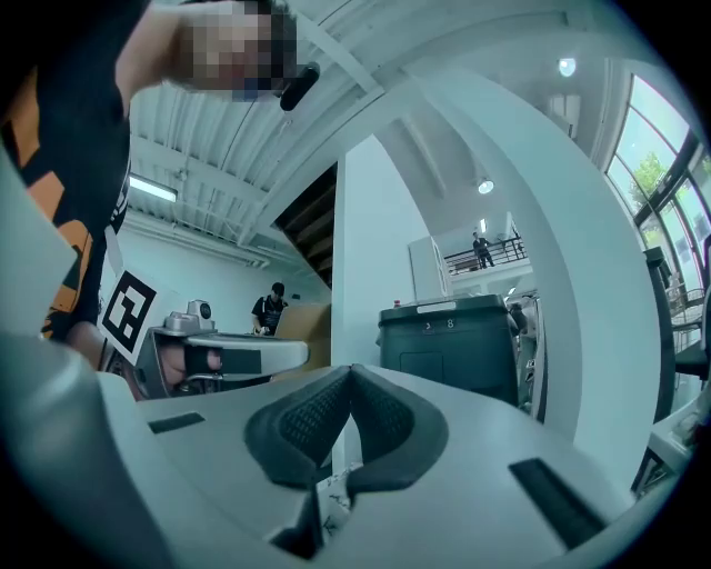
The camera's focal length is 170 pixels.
camera range to the spot at pixel (399,138):
3.47 meters
the spot at pixel (354,267) range from camera:
0.97 meters
the spot at pixel (294,267) range from camera:
3.92 meters
the spot at pixel (481,212) distance to camera:
4.60 meters
farther of the spot at pixel (327,325) and the spot at pixel (261,171):
The spot at pixel (261,171)
depth of the spot at pixel (229,311):
2.74 meters
